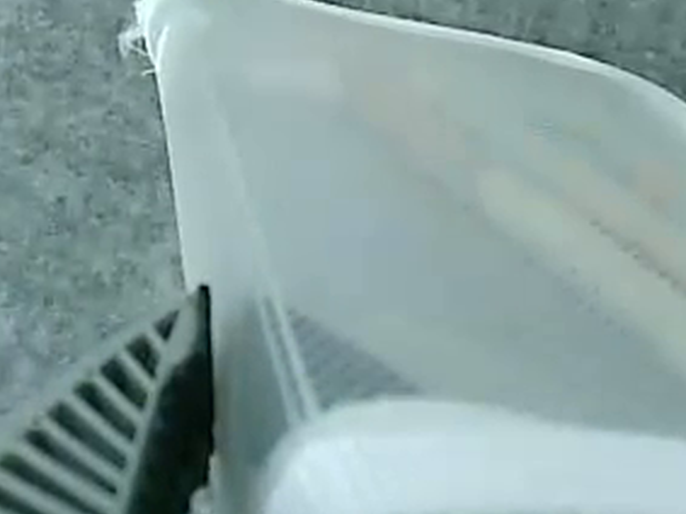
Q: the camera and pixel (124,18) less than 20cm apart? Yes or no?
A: No
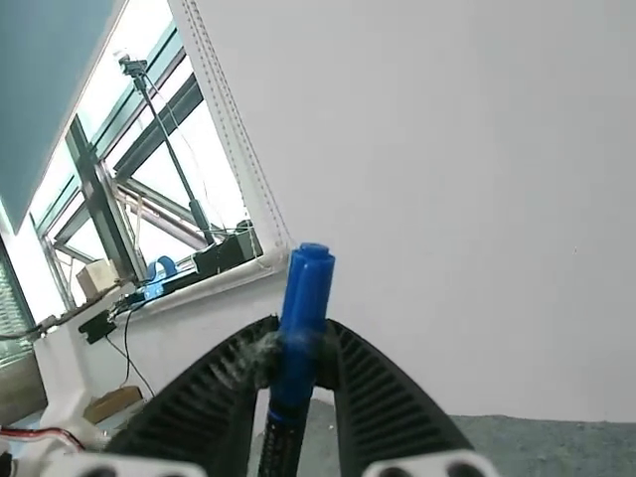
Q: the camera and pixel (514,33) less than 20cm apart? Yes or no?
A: No
